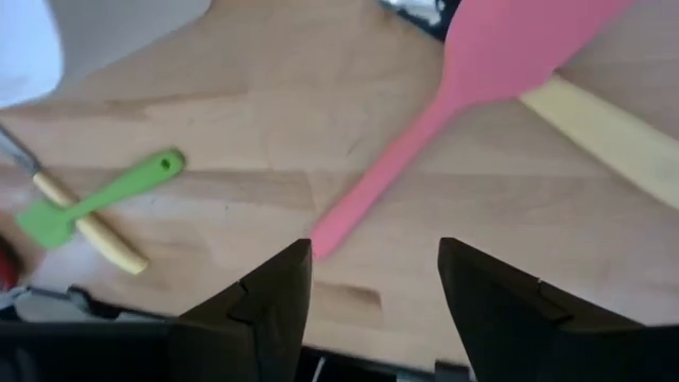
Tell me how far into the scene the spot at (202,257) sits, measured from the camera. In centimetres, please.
approx. 28.7cm

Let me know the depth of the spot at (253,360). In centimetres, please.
approx. 5.6cm

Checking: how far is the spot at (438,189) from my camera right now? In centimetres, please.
approx. 16.9cm

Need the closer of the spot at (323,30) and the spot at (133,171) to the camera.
the spot at (323,30)

